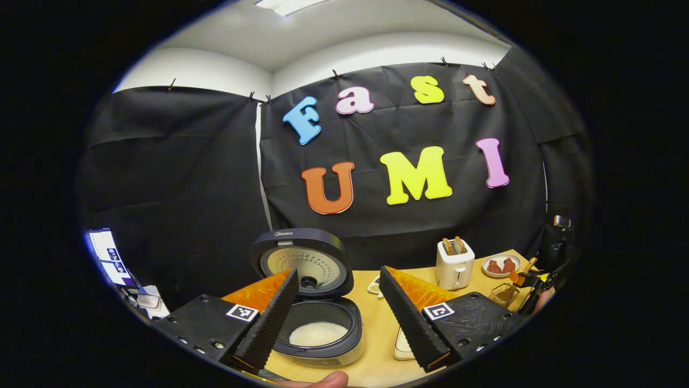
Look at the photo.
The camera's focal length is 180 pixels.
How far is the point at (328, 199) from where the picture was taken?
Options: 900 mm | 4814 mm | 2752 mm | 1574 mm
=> 900 mm
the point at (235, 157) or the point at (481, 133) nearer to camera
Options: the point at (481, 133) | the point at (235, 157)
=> the point at (481, 133)
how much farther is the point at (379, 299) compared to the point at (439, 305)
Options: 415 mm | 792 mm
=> 415 mm
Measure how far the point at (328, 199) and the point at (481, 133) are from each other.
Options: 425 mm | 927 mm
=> 927 mm
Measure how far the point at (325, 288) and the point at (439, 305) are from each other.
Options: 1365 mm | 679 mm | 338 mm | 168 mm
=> 338 mm
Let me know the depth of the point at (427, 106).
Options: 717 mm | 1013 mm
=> 717 mm
